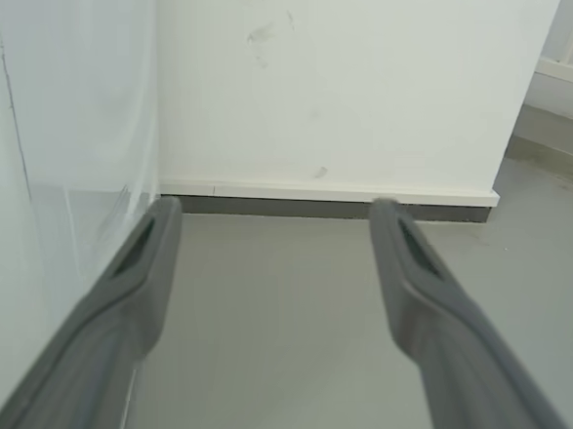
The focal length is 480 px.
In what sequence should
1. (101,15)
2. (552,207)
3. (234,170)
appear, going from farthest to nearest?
1. (552,207)
2. (234,170)
3. (101,15)

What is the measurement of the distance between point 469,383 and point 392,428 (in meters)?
0.64

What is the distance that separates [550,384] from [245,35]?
0.73 m

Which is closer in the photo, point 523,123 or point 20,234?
point 20,234

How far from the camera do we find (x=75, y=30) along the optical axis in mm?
320

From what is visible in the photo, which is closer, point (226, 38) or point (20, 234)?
point (20, 234)

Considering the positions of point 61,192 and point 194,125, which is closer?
point 61,192

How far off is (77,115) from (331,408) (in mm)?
511

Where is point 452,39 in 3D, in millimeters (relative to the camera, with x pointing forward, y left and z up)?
(860, -300, 317)

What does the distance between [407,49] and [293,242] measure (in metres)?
0.42

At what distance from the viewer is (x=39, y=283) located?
29.5 centimetres

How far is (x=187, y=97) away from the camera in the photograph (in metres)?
0.88

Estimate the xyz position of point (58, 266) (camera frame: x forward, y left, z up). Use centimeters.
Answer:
(31.6, 15.1, -3.4)

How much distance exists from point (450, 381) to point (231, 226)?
3.002 ft

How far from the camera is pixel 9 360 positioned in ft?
1.08

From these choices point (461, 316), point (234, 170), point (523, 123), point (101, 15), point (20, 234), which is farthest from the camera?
point (523, 123)

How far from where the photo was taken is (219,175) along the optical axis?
96.8 cm

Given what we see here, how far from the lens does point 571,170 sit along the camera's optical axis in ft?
4.24

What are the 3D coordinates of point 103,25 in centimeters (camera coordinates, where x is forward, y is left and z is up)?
(39.7, 15.6, 16.2)

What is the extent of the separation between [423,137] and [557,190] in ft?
1.65

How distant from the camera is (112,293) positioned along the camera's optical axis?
8.6cm

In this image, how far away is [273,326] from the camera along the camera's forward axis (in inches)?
30.60

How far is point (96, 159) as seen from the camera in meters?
0.40
